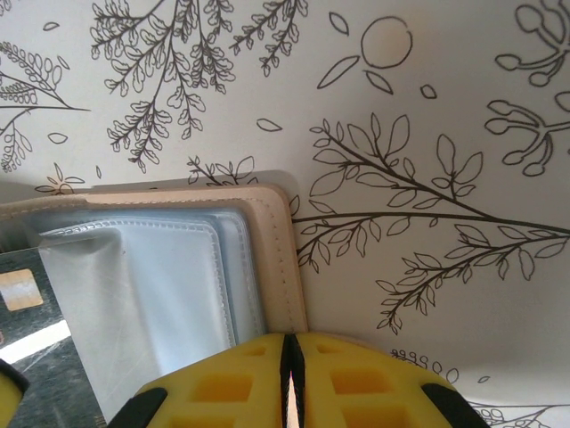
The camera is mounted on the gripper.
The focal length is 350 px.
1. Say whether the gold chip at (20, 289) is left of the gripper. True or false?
True
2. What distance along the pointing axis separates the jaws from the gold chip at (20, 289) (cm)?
1.5
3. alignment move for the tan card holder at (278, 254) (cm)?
left 0.3 and up 2.7
